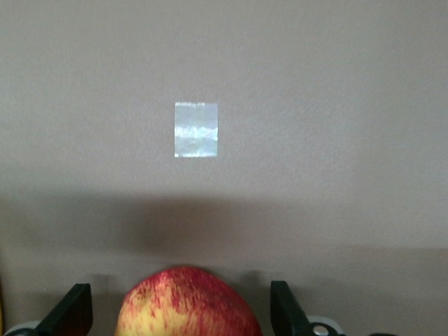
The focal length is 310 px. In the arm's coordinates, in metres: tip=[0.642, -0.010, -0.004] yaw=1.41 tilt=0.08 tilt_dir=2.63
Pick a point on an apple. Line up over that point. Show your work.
Apple: at (188, 315)
Spot straight below the gripper: (182, 289)
Gap right in the image ~ 0.004 m
Gap up in the image ~ 0.008 m (measured in the arm's xy plane; from this camera angle, the point appears below the landing spot)
Image right, in the arm's axes = (cos(yaw), sin(yaw)) = (cos(1.41), sin(1.41)) = (0.160, 0.987)
Image up, in the arm's axes = (-sin(yaw), cos(yaw)) = (-0.987, 0.160)
Move = gap right * image right + gap up * image up = 0.004 * (0.160, 0.987) + 0.008 * (-0.987, 0.160) = (-0.007, 0.005) m
Target = tip + move = (0.642, -0.010) + (-0.007, 0.005) = (0.635, -0.005) m
Length of the move = sqrt((-0.007)**2 + 0.005**2) = 0.009 m
Lined up to begin with (within 0.02 m)? 0.009 < 0.02, so yes
